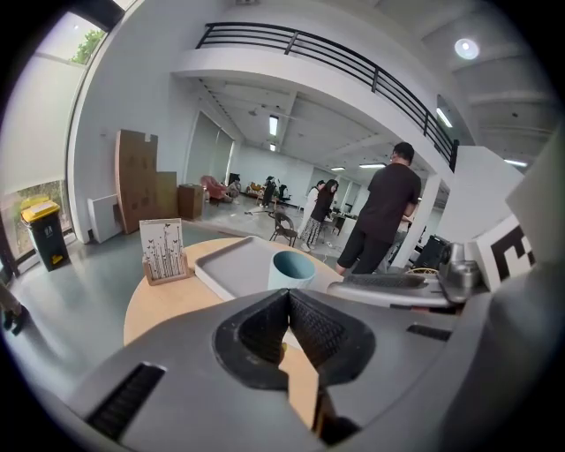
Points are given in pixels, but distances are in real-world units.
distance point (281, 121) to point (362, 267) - 3.51 m
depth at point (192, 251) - 0.36 m
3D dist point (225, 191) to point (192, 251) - 4.05 m
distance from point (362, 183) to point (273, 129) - 3.72 m
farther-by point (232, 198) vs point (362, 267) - 3.21 m
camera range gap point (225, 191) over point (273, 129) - 0.93 m
